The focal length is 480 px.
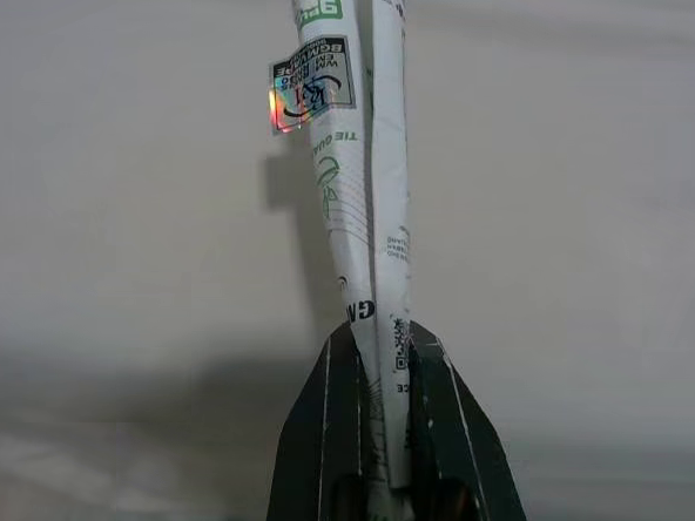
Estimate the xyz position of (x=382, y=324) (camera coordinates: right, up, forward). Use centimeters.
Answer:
(0.6, -1.1, 8.2)

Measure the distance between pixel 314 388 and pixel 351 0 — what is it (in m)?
0.08

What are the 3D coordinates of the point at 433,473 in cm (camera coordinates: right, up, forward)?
(1.2, -3.1, 7.0)

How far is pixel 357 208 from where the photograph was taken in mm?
90

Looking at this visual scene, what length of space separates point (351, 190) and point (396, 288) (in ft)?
0.07

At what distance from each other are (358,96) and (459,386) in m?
0.06

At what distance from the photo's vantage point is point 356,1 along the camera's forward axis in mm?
103

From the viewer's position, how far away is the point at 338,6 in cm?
10.2

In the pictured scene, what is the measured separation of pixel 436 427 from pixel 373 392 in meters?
0.01

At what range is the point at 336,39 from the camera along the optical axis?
0.330 feet

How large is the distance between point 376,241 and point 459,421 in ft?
0.11

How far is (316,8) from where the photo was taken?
0.10m

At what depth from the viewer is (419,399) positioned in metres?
0.08

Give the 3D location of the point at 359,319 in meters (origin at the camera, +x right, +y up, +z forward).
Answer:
(0.002, -0.010, 0.083)

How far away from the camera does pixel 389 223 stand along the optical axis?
0.290 ft

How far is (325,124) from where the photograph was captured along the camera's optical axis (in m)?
0.10

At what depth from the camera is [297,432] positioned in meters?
0.07
